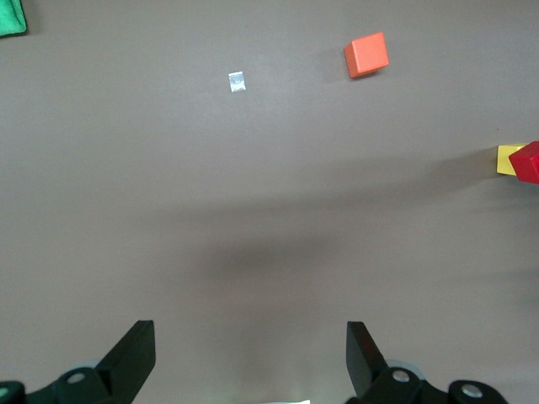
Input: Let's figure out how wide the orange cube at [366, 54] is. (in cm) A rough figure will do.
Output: 6cm
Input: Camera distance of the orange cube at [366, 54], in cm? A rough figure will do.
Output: 49cm
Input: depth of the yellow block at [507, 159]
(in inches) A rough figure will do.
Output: 22in
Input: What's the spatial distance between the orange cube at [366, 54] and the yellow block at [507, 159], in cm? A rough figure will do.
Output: 31cm
